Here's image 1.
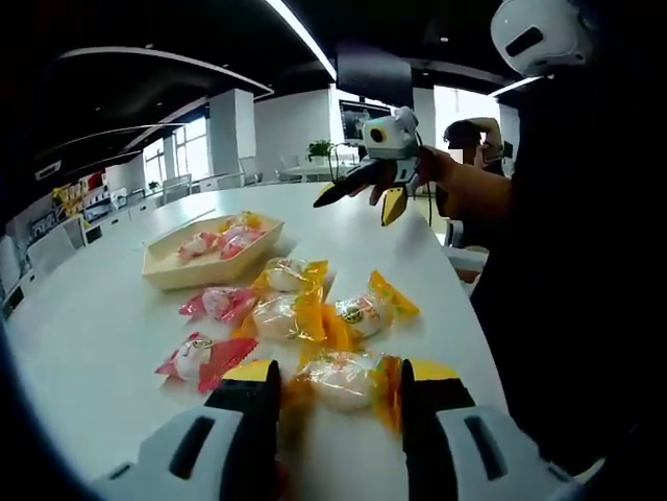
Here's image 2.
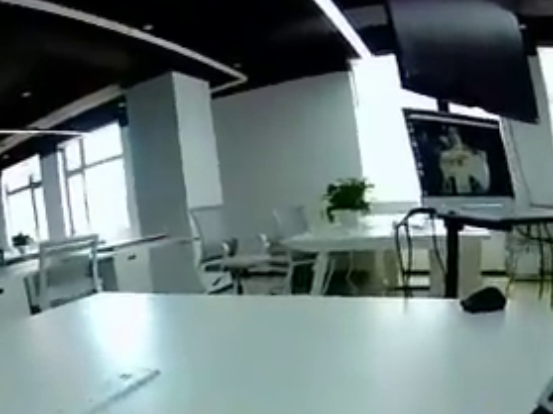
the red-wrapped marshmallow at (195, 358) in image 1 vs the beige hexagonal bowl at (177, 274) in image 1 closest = The red-wrapped marshmallow.
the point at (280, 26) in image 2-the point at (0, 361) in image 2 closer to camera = The point at (0, 361) in image 2.
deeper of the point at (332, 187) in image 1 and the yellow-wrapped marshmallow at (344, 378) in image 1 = The point at (332, 187) in image 1.
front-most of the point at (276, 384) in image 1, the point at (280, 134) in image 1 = The point at (276, 384) in image 1.
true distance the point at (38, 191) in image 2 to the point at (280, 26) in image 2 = 427cm.
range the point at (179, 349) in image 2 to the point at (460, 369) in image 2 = 41cm.
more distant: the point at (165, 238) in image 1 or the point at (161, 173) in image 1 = The point at (161, 173) in image 1.
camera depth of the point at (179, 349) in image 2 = 61cm.
